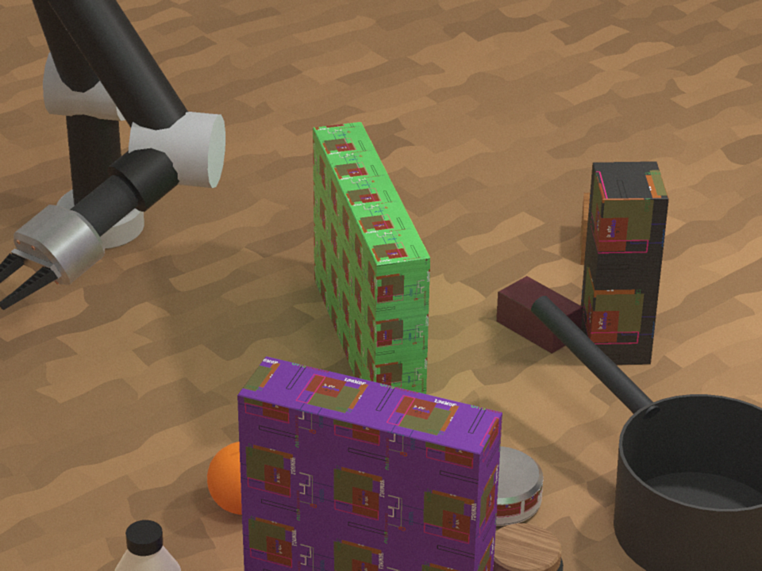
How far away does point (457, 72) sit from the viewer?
258.3 cm

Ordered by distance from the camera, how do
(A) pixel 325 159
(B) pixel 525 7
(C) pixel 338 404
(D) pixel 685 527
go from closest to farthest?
(C) pixel 338 404, (D) pixel 685 527, (A) pixel 325 159, (B) pixel 525 7

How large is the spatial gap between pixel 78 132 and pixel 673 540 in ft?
2.714

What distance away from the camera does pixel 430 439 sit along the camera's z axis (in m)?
1.504

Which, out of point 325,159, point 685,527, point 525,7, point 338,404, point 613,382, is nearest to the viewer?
point 338,404

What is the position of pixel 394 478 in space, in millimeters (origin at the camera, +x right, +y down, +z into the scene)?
(10, 153, 1536)

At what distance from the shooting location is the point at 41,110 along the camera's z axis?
8.151 feet

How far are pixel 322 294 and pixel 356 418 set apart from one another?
61.6 centimetres

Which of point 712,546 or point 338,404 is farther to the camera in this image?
point 712,546

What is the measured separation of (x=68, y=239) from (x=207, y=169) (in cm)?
16.0

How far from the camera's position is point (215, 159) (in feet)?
6.475

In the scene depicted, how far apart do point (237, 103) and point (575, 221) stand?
49.8 cm

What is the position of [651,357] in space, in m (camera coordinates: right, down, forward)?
(0.283, 0.075, 2.037)

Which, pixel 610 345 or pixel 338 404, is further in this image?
pixel 610 345

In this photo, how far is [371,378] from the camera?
193.7 centimetres

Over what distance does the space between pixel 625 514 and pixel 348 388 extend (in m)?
0.357

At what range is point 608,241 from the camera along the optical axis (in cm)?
195.3

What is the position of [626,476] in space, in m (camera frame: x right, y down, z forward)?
(0.222, 0.172, 1.756)

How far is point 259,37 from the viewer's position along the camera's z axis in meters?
2.661

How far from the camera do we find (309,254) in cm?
221.2

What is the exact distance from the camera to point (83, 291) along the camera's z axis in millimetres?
2145

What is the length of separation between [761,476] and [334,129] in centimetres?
57.5

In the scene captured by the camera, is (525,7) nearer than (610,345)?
No
